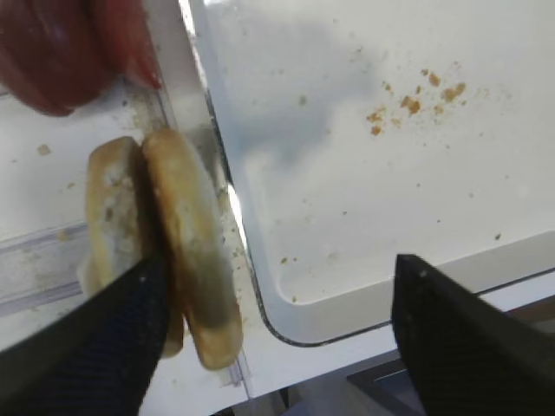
What's the straight distance from the tray at (347, 313) over to the spot at pixel (284, 145)? 10.1 centimetres
What's the straight distance from the spot at pixel (536, 204) over to the upright bun halves at (186, 243)? 22.6 centimetres
What's the straight distance from the spot at pixel (298, 211) over to the spot at pixel (87, 158)? 10.9 centimetres
What's the straight distance from the spot at pixel (63, 332) over to the spot at pixel (183, 383)? 18.9 centimetres
how far away is the upright bun halves at (186, 243) from the camera in this shot 12.3 centimetres
Depth check: is the spot at pixel (87, 158) in front of the spot at pixel (183, 383) from the camera's point of view? Write 1 for yes and 0 for no. 1
